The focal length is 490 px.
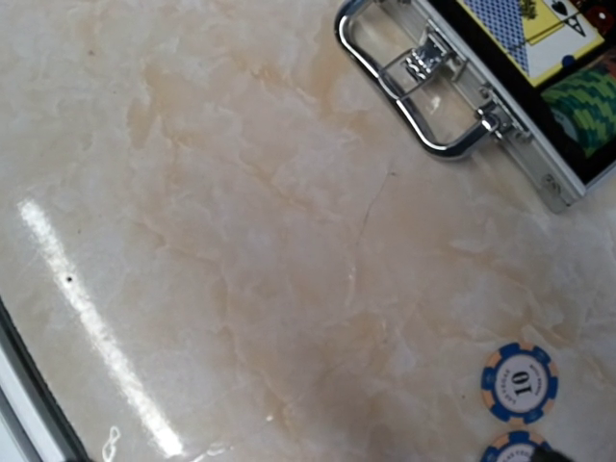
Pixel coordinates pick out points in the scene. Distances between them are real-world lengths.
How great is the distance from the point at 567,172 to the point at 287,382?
163 mm

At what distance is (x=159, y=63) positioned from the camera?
256 millimetres

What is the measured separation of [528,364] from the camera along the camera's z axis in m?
0.22

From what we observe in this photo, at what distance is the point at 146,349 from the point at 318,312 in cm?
8.3

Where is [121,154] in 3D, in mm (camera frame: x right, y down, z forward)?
(-94, -40, 243)

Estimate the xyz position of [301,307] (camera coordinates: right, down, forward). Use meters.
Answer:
(-0.001, 0.036, 0.228)

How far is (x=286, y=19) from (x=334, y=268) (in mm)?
142

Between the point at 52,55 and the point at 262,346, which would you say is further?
the point at 52,55

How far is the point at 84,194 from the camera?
23.8cm

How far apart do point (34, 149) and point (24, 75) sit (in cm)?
4.9

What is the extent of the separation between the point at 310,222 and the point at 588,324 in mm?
152

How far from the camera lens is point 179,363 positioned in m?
0.22

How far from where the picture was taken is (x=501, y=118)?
8.76 inches

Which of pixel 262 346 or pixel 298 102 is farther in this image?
pixel 298 102

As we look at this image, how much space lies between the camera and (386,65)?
0.784 feet

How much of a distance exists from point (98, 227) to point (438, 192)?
17.1 centimetres

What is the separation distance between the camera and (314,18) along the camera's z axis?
0.26m

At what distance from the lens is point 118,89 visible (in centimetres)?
25.2

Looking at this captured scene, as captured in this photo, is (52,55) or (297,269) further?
(52,55)

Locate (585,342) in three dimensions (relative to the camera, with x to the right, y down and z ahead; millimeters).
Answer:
(144, 57, 227)

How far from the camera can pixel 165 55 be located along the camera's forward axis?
257 mm
